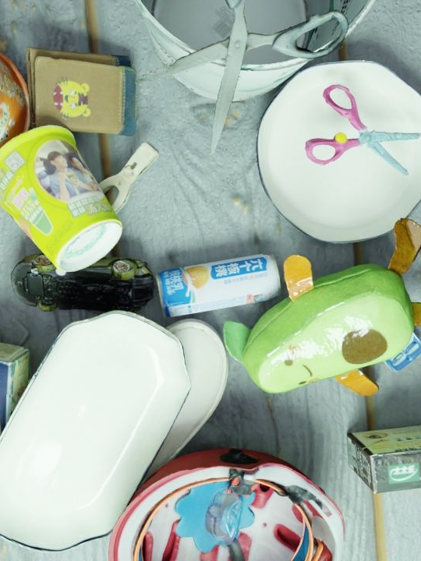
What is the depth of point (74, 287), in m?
0.775
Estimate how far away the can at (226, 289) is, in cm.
80.6
